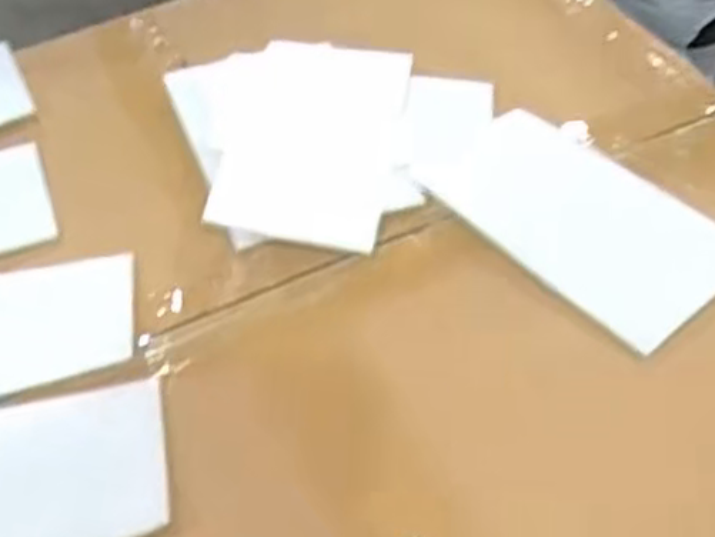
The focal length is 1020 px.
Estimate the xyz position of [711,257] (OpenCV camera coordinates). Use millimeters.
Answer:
(153, -5, 445)

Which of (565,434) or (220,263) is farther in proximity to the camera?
(220,263)

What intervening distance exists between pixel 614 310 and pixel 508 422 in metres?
0.071

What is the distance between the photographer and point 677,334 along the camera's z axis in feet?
1.383

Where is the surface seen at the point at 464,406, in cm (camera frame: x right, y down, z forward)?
(4.3, 5.5, 40.6)

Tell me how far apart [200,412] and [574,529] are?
0.155m

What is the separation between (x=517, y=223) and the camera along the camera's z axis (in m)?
0.468

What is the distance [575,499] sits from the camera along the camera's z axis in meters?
0.379

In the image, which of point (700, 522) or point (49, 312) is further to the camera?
point (49, 312)

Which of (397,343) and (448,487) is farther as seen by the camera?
(397,343)

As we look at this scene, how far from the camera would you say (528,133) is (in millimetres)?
516

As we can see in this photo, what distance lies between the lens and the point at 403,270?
45.7 cm

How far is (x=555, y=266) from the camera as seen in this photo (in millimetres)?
449

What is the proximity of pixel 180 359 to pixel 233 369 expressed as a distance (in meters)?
0.026

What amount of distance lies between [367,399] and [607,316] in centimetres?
10.7

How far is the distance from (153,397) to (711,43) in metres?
0.841

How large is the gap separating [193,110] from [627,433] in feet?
0.930

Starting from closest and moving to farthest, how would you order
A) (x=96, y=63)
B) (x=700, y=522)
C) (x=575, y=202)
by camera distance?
1. (x=700, y=522)
2. (x=575, y=202)
3. (x=96, y=63)

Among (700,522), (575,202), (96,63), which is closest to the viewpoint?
(700,522)

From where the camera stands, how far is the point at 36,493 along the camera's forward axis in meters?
0.398

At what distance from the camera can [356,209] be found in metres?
0.477

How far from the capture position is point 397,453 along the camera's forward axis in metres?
0.399

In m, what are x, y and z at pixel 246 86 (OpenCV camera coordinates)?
(-0.059, -0.097, 0.537)
